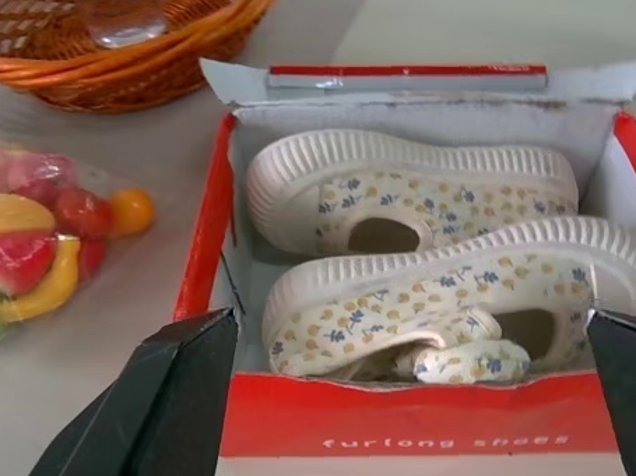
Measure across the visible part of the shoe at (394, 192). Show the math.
True size ≈ 14.9 cm
Endpoints: (246, 192), (576, 192)
Size in the image = 576 - 246 = 330 px
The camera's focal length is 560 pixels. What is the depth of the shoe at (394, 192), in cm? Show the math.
Distance = focal length * true size / size in the image = 560 * 14.9 / 330 = 25.3 cm
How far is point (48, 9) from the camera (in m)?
0.405
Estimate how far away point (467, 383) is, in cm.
18.3
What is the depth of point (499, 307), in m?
0.208
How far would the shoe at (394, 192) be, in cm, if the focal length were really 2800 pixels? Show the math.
Distance = focal length * true size / size in the image = 2800 * 14.9 / 330 = 126.4 cm
